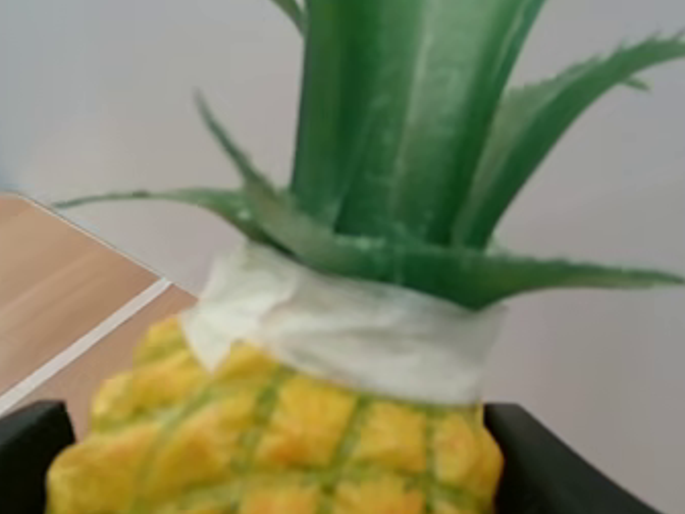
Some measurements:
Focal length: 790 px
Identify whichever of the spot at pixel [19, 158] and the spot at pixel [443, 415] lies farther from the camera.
the spot at pixel [19, 158]
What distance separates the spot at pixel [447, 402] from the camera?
about 9.4 centimetres
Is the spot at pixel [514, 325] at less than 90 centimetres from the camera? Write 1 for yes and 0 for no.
1
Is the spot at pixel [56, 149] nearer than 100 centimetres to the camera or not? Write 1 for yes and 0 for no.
1
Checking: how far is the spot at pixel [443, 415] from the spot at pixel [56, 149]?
about 55.9 centimetres
